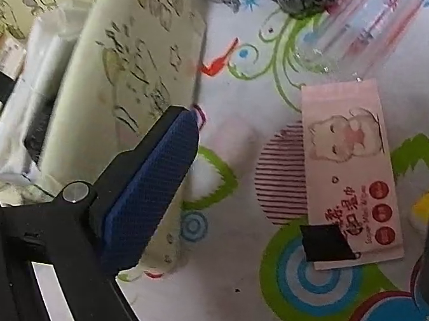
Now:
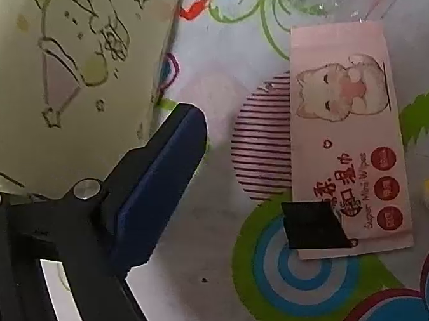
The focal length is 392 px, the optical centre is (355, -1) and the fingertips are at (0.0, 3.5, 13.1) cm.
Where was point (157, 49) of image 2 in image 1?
[186, 101]
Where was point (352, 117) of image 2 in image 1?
[353, 158]
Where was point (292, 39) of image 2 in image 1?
[302, 95]
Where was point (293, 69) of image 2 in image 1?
[305, 120]
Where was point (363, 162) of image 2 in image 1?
[363, 192]
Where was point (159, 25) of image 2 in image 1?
[187, 81]
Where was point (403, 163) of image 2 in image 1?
[395, 193]
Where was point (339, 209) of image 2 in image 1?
[345, 229]
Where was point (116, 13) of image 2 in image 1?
[160, 78]
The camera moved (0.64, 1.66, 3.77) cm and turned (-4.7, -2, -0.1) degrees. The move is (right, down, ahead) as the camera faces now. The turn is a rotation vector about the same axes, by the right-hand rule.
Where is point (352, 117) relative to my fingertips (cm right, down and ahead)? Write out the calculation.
Same point in image 1: (353, 158)
Lens distortion: too large to triangulate
Depth by eye ≈ 13.7 cm
Right of the camera ≈ -0.1 cm
Down from the camera ≈ 4.3 cm
From the fingertips = (right, down, depth) − fingertips = (-0.1, 4.3, 13.7) − (0.0, 3.5, 13.1) = (-0.1, 0.8, 0.6) cm
Between the fingers? yes
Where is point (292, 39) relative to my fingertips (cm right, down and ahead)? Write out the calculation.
Same point in image 1: (302, 95)
Lens distortion: small
With the camera's turn undone = (302, 95) rotated by (4.7, 2, 0.1) degrees = (316, 61)
Shift in x = 316 − 292 = 24 px
Pixels from centre = 316 − 355 = -39 px
Depth = (focal length × move right − pixels from centre × move ahead) / shift = (392 × 0.64 − (-39) × 3.77) / 24 = (250.88 − (-147.03)) / 24 = 397.91 / 24 = 16.6 cm
Right of the camera = (x − centre x) × depth / focal length = (292 − 355) × 16.6 / 392 = -2.7 cm
Down from the camera = (y − centre y) × depth / focal length = (39 − (-1)) × 16.6 / 392 = 1.7 cm
From the fingertips = (right, down, depth) − fingertips = (-2.7, 1.7, 16.6) − (0.0, 3.5, 13.1) = (-2.7, -1.8, 3.5) cm
Between the fingers? no
